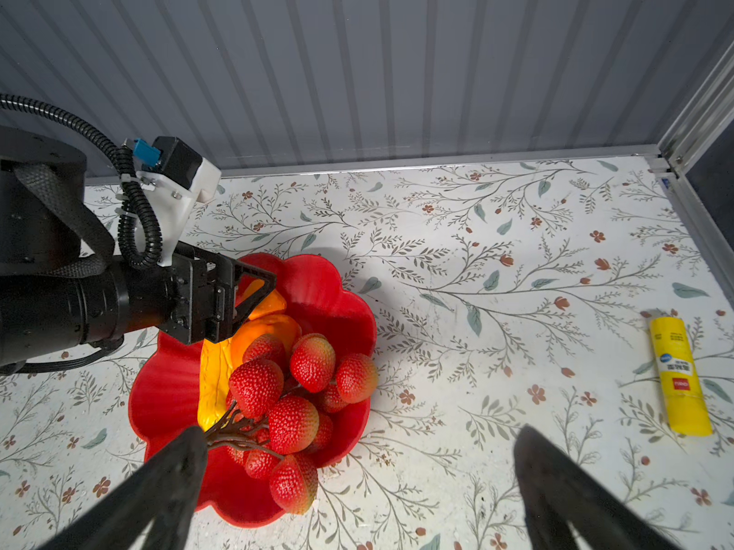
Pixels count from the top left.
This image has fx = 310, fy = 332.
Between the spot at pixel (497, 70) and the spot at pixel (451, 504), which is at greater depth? spot at pixel (497, 70)
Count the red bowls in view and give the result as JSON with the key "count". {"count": 1}
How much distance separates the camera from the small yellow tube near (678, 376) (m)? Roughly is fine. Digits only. 0.28
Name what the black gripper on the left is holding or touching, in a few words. An orange fruit in the bowl, it seems
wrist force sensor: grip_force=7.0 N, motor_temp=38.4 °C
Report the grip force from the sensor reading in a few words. 7.0 N
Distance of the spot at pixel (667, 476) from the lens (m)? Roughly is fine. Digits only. 0.27
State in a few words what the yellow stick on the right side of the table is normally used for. Gluing paper together
